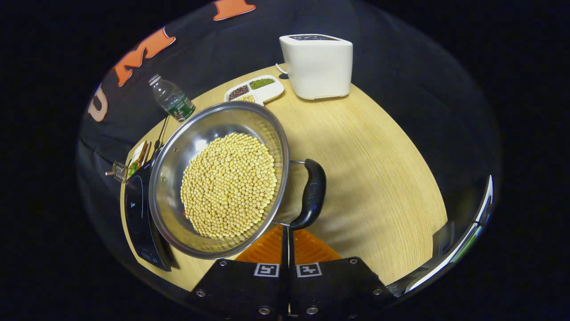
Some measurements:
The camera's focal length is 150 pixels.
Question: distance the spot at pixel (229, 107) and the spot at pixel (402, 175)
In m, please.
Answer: Roughly 0.312 metres in a straight line.

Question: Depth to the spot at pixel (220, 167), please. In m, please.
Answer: I'd estimate 0.226 metres.

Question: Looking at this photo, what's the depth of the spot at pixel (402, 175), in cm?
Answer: Its depth is about 16.7 centimetres.

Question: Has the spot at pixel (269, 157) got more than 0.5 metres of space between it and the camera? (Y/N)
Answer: N

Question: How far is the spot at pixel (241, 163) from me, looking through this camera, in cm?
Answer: Its depth is about 22.1 centimetres.

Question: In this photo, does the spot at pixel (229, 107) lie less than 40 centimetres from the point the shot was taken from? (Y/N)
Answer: Y

